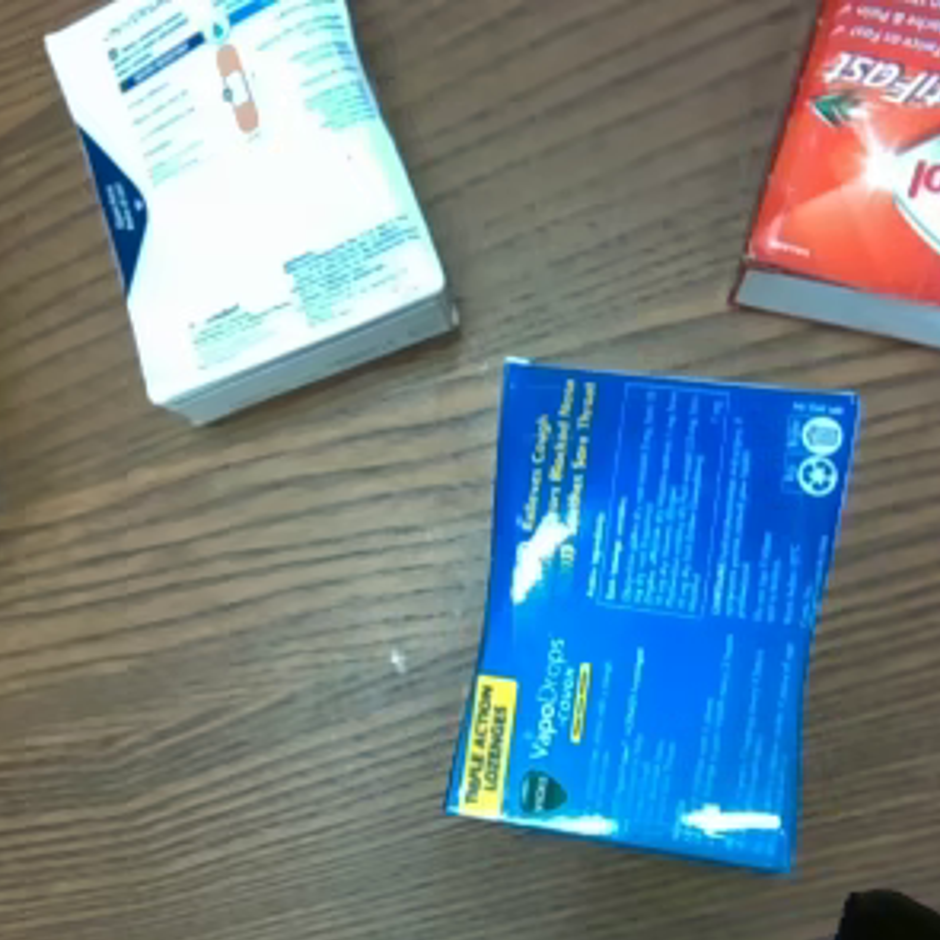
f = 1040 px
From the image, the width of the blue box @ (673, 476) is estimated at 7.1 cm.
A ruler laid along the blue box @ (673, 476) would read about 10.8 cm.
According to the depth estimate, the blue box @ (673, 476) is 23.9 cm from the camera.
